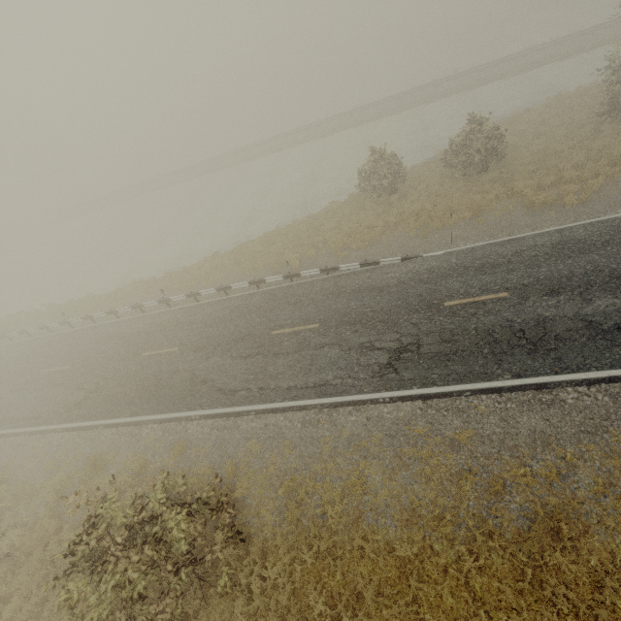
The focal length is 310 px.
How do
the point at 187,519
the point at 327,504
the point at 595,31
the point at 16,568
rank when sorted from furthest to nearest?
the point at 595,31, the point at 16,568, the point at 327,504, the point at 187,519

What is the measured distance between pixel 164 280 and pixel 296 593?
19051 mm

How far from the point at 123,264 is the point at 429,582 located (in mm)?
31610

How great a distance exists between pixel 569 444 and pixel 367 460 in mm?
5196

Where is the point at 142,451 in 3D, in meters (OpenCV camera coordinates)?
(-6.55, 5.49, 12.08)

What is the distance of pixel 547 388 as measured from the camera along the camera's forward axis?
9023mm

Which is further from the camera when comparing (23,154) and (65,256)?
(23,154)

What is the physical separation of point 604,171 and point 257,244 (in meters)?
19.4

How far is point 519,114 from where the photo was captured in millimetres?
22953

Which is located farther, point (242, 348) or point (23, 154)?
point (23, 154)

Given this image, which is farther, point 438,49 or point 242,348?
point 438,49

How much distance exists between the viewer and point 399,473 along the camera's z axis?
28.6 feet

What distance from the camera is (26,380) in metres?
18.0

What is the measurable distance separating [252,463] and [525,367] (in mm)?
9174

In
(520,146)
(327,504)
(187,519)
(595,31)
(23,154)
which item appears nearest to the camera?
(187,519)

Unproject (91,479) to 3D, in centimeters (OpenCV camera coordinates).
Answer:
(-837, 648, 1188)

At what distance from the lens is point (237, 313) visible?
16.2 metres

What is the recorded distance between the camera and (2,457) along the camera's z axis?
14367 millimetres

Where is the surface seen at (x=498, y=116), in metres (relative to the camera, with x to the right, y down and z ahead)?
(15.21, -15.68, 25.16)
